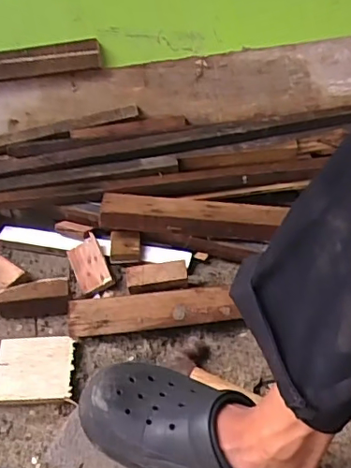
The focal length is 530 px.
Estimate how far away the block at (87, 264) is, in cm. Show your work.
Edges: (80, 244), (98, 293)
True span ≈ 8.9 cm
Span in the image = sqrt((98 - 80)^2 + (293 - 244)^2) = 52 px
Depth = focal length * true span / span in the image = 530 * 8.9 / 52 = 90.7 cm
